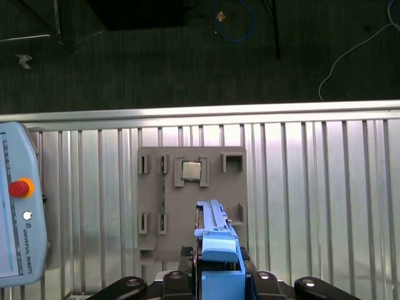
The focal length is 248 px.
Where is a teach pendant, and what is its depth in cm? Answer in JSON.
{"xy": [18, 212], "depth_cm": 43.8}
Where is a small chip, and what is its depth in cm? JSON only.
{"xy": [191, 173], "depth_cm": 45.7}
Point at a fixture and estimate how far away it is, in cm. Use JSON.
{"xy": [187, 187], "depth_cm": 46.6}
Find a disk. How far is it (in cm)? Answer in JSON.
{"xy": [215, 237], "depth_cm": 13.3}
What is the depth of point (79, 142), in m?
0.482
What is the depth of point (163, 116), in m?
0.482
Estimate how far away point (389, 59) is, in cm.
131.5
